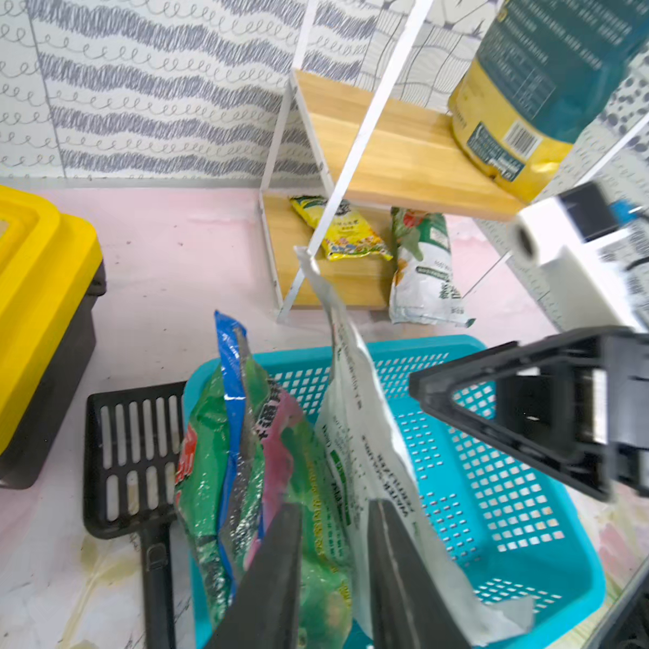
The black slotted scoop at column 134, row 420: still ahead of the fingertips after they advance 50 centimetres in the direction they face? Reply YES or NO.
NO.

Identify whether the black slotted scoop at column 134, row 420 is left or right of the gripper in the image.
Going by the photo, left.

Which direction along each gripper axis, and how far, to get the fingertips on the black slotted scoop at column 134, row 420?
It's 19.7 centimetres left, 15.8 centimetres down and 21.3 centimetres forward in the gripper's frame.

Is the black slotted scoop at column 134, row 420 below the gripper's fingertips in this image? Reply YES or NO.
NO.

